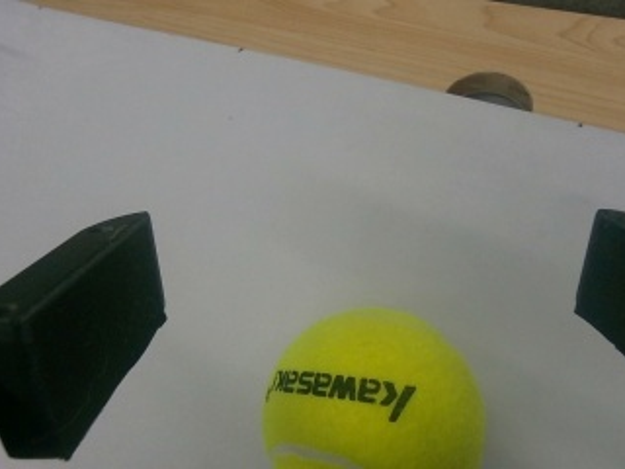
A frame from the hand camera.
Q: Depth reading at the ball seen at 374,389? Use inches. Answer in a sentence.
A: The ball seen at 374,389 sits about 4.1 inches away.
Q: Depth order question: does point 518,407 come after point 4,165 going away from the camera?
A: No.
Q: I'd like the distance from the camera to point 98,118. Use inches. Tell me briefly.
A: 10.9 inches, roughly.
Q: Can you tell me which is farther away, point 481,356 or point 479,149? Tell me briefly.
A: Point 479,149, by depth.
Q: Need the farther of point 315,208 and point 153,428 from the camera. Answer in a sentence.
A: Point 315,208 is more distant.
